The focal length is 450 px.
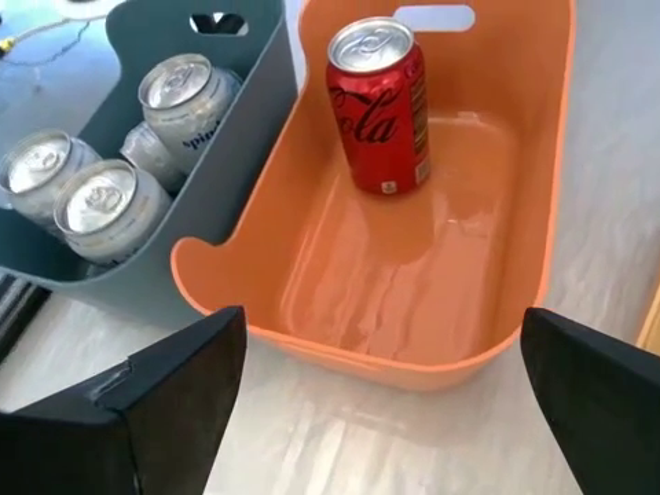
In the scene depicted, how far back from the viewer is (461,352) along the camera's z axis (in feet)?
0.957

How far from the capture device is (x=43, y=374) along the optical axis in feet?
1.196

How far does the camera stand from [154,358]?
7.7 centimetres

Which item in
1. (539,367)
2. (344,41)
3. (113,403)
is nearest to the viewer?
(113,403)

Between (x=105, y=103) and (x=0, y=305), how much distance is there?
20.7 cm

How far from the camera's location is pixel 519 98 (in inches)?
13.49

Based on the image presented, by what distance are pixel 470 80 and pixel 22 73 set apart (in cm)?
259.0

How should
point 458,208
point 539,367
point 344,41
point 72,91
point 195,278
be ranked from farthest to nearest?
1. point 72,91
2. point 458,208
3. point 344,41
4. point 195,278
5. point 539,367

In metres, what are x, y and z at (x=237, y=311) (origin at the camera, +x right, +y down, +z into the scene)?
(-0.022, 0.015, 0.104)

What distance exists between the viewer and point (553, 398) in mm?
91

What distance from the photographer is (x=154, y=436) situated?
6.6 cm

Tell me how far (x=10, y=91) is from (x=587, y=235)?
2649mm

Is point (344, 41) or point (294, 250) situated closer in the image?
point (344, 41)

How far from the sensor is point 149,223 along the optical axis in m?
0.271

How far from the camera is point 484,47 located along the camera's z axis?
0.333 metres

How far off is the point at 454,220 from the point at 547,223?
15.1 centimetres

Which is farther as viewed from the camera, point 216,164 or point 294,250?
point 294,250

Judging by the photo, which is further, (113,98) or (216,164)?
(113,98)

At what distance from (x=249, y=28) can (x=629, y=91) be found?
1.067ft

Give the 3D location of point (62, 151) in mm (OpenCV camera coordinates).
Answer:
(-184, -66, 304)

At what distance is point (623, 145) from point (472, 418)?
0.807ft

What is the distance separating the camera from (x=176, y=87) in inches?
12.17

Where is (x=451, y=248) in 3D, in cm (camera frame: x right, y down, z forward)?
(9.1, 0.1, 33.2)
